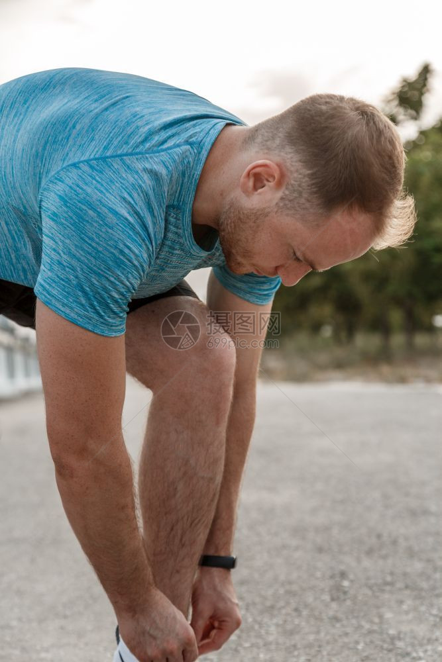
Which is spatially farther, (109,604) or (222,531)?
(109,604)

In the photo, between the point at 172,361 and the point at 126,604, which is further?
the point at 172,361

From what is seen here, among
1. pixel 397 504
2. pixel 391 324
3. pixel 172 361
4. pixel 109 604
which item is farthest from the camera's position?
pixel 391 324

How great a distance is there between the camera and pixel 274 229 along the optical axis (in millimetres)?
1364

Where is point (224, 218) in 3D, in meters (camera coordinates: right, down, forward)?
(0.01, -0.21, 1.38)

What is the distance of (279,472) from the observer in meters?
3.89

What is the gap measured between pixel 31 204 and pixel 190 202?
0.28m

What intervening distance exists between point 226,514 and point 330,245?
71 cm

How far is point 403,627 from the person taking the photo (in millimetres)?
1922

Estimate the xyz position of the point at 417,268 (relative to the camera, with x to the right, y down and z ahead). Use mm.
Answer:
(4244, -1355, 15773)

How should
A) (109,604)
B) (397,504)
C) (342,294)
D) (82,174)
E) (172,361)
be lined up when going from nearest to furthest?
(82,174), (172,361), (109,604), (397,504), (342,294)

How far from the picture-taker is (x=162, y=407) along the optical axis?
1565 millimetres

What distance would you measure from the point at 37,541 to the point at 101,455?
176 cm

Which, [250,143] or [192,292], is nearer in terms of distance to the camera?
[250,143]

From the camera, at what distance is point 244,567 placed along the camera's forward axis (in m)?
2.45

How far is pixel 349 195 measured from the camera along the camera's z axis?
4.29ft

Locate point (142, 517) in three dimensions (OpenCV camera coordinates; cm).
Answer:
(-17, 41, 158)

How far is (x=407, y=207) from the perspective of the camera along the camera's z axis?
149cm

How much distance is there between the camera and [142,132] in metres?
1.22

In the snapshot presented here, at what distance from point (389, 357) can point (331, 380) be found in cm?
400

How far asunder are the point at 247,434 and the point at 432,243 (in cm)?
1400

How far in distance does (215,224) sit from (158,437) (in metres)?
0.48

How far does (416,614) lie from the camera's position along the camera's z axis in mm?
2002
